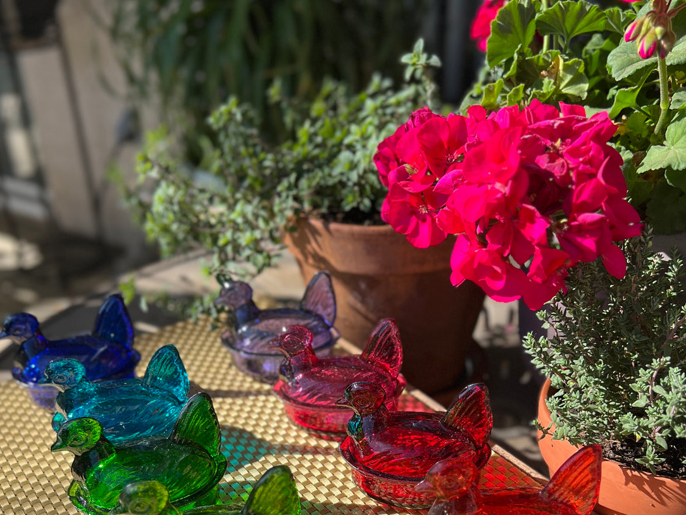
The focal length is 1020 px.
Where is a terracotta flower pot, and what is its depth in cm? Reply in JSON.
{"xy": [395, 295], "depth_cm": 54.3}
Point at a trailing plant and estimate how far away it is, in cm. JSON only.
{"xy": [275, 172], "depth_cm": 57.5}
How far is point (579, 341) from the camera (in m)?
0.427
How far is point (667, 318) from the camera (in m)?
0.415
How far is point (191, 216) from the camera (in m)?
0.588
